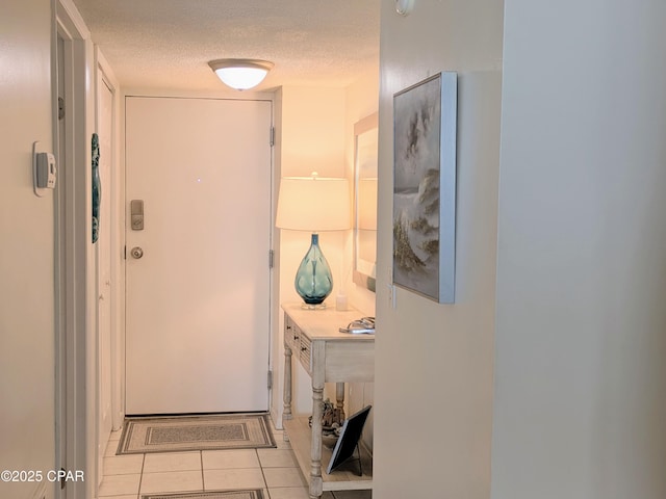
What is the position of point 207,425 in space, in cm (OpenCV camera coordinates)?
(-78, 109, 487)

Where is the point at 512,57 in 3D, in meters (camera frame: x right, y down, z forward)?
(0.36, -0.38, 1.56)

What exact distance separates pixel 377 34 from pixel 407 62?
3.60 ft

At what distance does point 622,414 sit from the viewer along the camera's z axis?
65.3 inches

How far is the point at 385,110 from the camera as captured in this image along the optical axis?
7.98ft

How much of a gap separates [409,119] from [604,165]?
0.61 m

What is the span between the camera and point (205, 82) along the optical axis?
4613 mm

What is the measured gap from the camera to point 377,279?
252 centimetres

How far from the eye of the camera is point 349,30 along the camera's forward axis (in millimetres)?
3164

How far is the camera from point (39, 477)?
2125 mm

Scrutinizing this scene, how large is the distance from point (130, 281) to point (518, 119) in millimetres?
3803

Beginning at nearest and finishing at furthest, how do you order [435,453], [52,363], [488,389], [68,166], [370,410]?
[488,389] < [435,453] < [52,363] < [68,166] < [370,410]

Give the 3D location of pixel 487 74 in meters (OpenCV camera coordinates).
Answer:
(0.32, -0.36, 1.64)

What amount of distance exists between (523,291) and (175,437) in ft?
11.3

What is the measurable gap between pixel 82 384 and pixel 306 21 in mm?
1685

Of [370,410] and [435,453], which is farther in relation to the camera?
[370,410]

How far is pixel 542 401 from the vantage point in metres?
1.62

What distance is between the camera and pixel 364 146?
4.15 meters

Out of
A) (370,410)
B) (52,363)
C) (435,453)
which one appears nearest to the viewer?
(435,453)

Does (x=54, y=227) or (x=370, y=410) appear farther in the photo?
(x=370, y=410)

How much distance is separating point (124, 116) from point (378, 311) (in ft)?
9.70

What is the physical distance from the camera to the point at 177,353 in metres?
5.03

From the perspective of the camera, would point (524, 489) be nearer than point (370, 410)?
Yes
